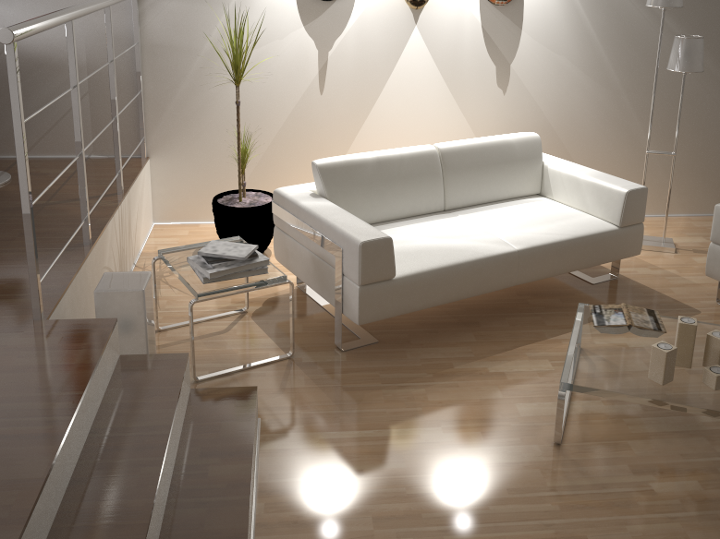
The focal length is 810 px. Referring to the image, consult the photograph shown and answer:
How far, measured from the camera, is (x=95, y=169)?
481cm

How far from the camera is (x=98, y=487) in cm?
237

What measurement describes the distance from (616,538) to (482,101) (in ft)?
10.3

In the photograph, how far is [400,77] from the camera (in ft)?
16.5

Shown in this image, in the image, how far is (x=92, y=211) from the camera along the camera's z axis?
4.10 metres

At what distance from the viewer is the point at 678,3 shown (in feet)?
14.4

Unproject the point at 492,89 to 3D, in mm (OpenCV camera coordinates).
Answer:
(854, -1158, 5113)

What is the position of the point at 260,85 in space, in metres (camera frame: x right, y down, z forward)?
(-0.63, -1.15, 4.98)

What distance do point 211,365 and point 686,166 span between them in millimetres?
3579

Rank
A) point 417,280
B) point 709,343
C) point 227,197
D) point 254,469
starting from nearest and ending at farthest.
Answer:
point 254,469 → point 709,343 → point 417,280 → point 227,197

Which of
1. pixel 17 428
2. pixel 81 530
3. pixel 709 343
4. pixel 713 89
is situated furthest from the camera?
pixel 713 89

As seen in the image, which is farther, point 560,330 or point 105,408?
point 560,330

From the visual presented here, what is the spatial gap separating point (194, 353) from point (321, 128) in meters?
2.14

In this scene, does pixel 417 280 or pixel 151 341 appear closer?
pixel 151 341

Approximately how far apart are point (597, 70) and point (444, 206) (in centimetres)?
164

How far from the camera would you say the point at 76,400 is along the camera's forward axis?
98.6 inches

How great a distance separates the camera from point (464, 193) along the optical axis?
4392mm

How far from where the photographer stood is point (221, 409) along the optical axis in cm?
302

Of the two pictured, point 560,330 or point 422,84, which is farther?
point 422,84

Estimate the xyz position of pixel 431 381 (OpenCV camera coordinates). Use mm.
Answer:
(303, 469, 3509)

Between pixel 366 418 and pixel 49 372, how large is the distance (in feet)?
3.95

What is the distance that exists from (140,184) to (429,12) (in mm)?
2050

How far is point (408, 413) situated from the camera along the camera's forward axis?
329cm
